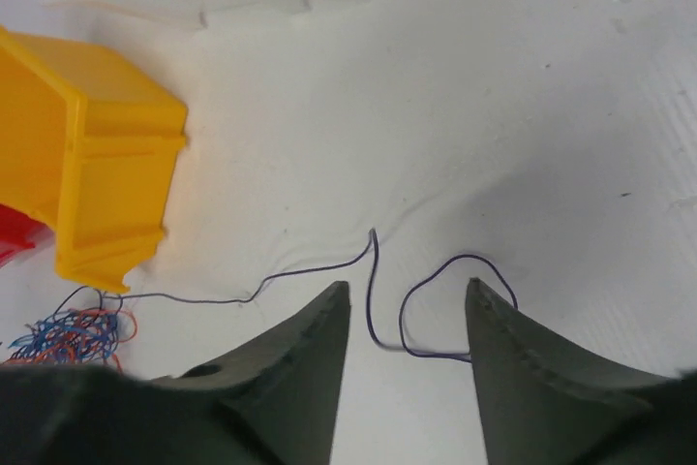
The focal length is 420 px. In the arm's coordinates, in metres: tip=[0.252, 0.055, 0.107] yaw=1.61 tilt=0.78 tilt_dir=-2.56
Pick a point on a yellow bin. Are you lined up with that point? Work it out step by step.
Yellow bin: pixel (87, 165)
Spot straight below the gripper: (481, 227)
Offset right in the picture ≈ -0.242 m
Offset up in the picture ≈ 0.032 m
Picture right, in the arm's axes = (cos(yaw), sin(yaw)) = (cos(1.61), sin(1.61)) = (-0.039, 0.999)
Picture up, in the arm's axes = (-sin(yaw), cos(yaw)) = (-0.999, -0.039)
Move = offset right × picture right + offset up × picture up = -0.242 × (-0.039, 0.999) + 0.032 × (-0.999, -0.039) = (-0.023, -0.243) m
Target = tip + move = (0.252, 0.055) + (-0.023, -0.243) = (0.229, -0.188) m
Distance to move = √((-0.023)² + (-0.243)²) = 0.244 m
Lined up (within 0.02 m)? 0.244 ≥ 0.02, so no
